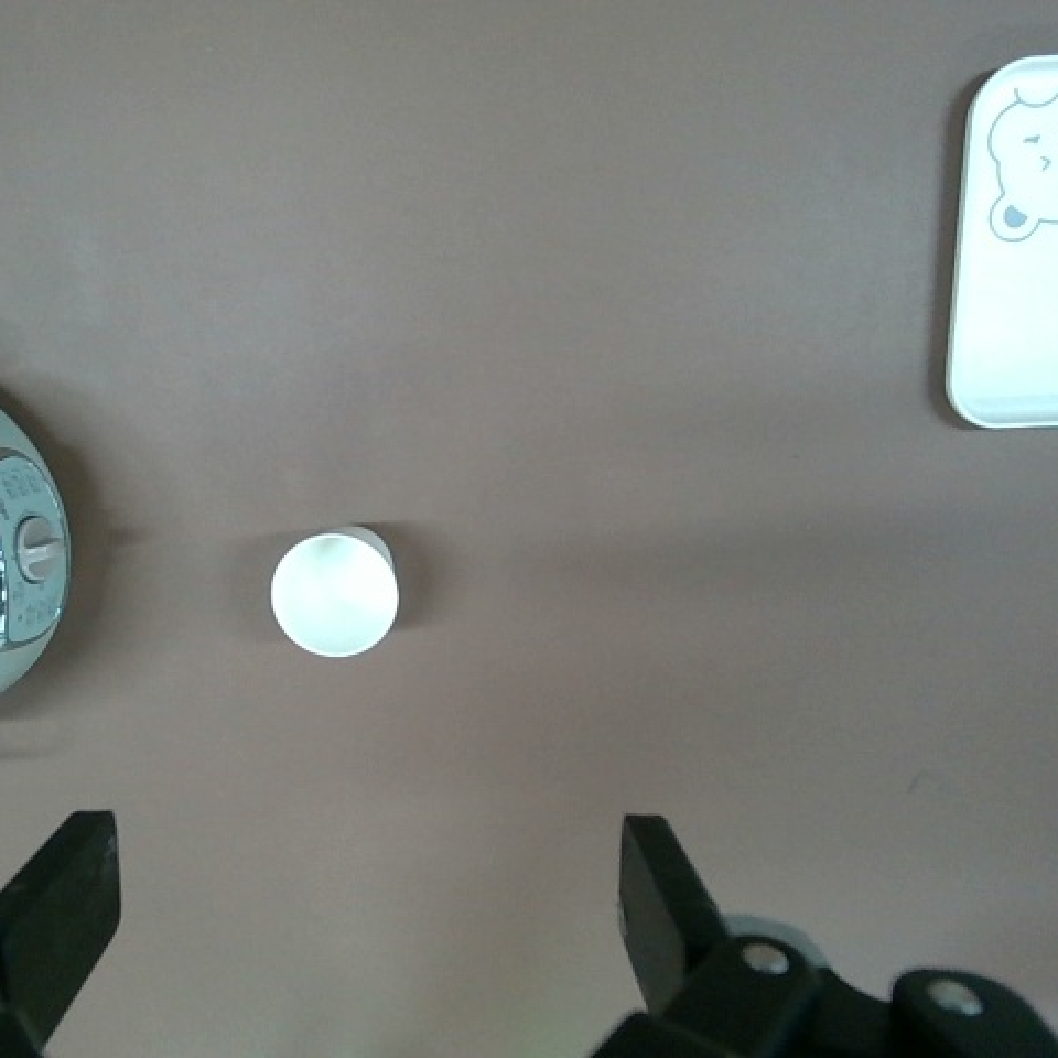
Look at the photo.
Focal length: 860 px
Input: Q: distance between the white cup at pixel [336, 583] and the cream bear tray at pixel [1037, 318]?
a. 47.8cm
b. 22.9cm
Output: a
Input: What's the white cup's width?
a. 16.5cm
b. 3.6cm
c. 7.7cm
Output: c
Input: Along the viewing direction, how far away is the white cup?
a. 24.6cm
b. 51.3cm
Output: b
